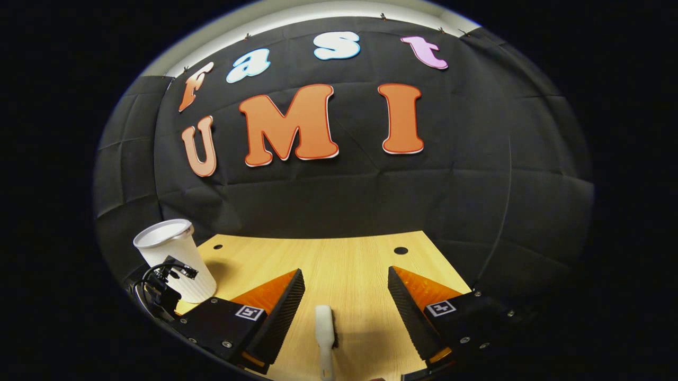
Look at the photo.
From the viewpoint of this photo, the spot at pixel (342, 74) is 43.7 cm away.
Measured from the camera, the closer of the spot at pixel (413, 304) and the spot at pixel (321, 216) is the spot at pixel (413, 304).
Relative to the camera, the spot at pixel (288, 186) sits at a depth of 56.0 cm.
Seen from the camera, of the spot at pixel (268, 261) and the spot at pixel (238, 245) the further one is the spot at pixel (238, 245).
From the viewpoint of this photo, the spot at pixel (467, 134) is 49.1 cm away.
Taking depth into account, the spot at pixel (268, 261) and the spot at pixel (342, 74) are 75.4 cm apart.
The spot at pixel (413, 304) and the spot at pixel (288, 186) sit about 54.2 cm from each other.
